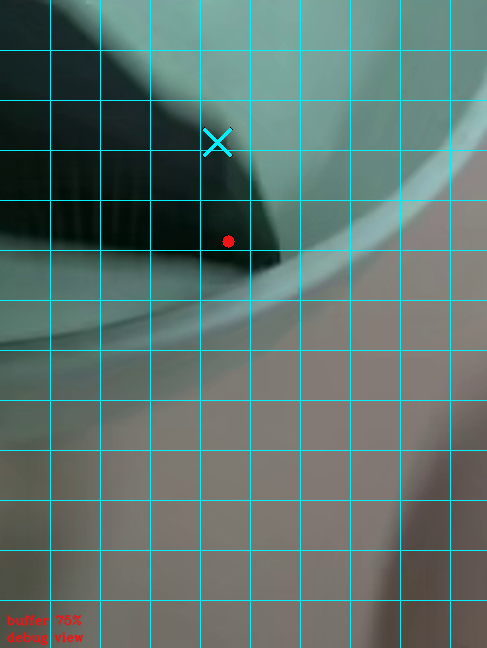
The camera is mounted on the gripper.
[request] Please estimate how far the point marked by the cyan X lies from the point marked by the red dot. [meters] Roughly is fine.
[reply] 0.01 meters
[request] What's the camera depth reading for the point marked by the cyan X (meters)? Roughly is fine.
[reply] 0.08 meters
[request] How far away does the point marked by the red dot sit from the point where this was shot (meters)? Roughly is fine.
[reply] 0.09 meters
